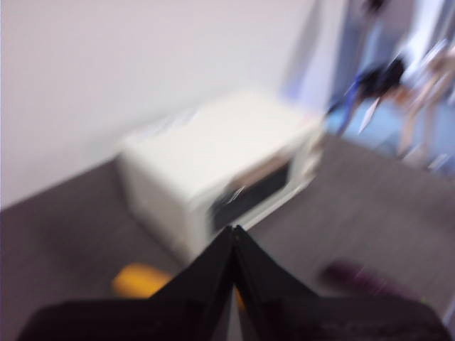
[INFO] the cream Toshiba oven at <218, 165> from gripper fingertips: 16 in
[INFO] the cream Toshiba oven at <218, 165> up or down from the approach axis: down
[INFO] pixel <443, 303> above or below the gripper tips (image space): below
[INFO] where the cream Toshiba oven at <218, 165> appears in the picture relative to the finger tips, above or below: above
